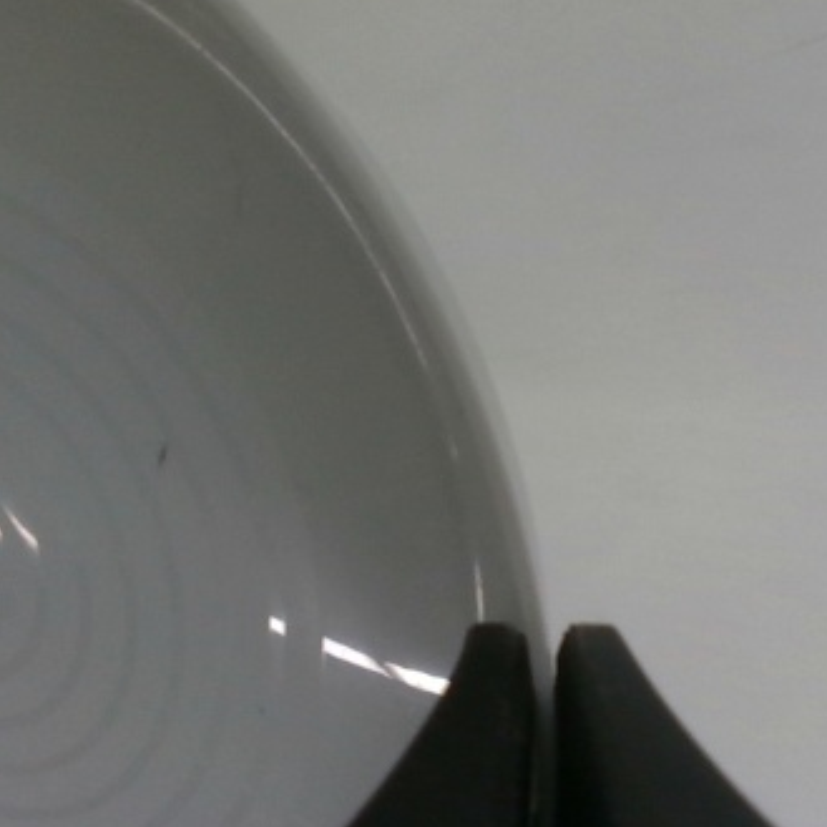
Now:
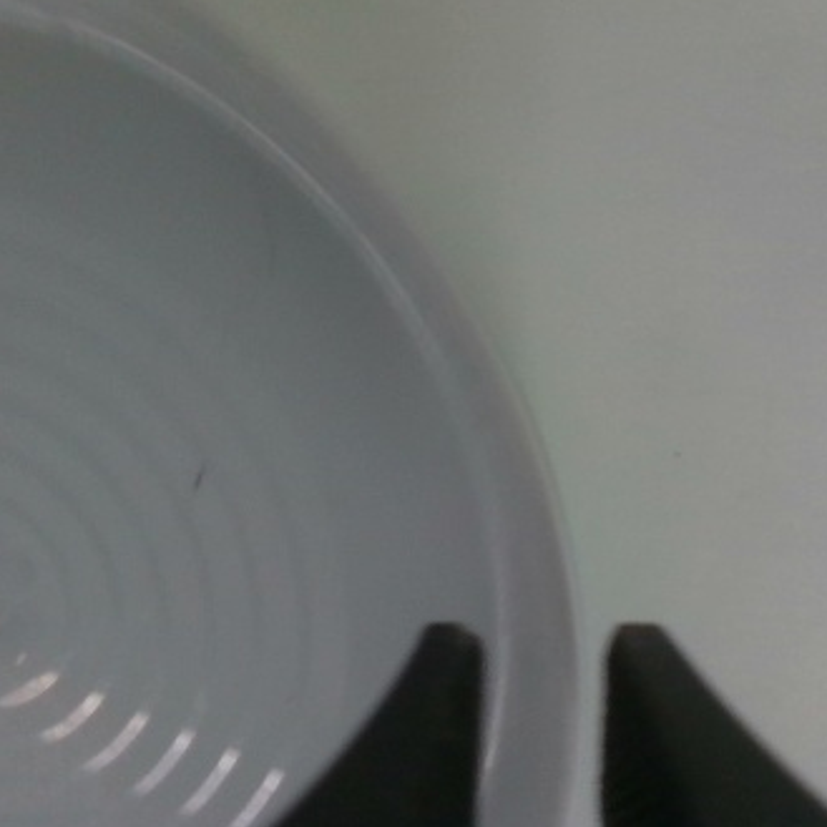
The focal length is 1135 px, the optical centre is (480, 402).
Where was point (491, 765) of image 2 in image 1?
[368, 613]
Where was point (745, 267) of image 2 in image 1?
[477, 267]
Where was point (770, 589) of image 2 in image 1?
[521, 466]
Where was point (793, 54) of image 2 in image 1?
[485, 139]
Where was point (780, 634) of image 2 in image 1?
[531, 494]
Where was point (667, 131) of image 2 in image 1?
[421, 192]
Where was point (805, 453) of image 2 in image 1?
[528, 376]
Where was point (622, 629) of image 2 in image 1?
on the gripper
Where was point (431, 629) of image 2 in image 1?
on the gripper
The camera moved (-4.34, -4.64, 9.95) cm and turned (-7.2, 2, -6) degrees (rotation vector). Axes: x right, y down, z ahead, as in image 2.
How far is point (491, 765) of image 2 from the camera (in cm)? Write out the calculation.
Match in image 1: (368, 613)
Lens distortion: small
Corrected for the turn = (368, 613) rotated by (7.2, -2, 6) degrees = (316, 454)
Parallax in y = 454 - 765 = -311 px
Pixels from centre = 454 - 402 = 52 px
Depth = (focal length * move down - pixels from centre * move ahead) / parallax = (1135 * (-4.64) - 52 * 9.95) / (-311) = (-5266.4 - 517.4) / (-311) = -5783.8 / (-311) = 18.6 cm
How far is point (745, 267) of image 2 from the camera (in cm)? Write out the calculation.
Match in image 1: (477, 267)
Lens distortion: small
Corrected for the turn = (477, 267) rotated by (7.2, -2, 6) degrees = (459, 118)
Parallax in x = 459 - 745 = -286 px
Pixels from centre = 459 - 480 = -21 px
Depth = (focal length * move right - pixels from centre * move ahead) / parallax = (1135 * (-4.34) - (-21) * 9.95) / (-286) = (-4925.9 - (-208.95)) / (-286) = -4716.95 / (-286) = 16.5 cm
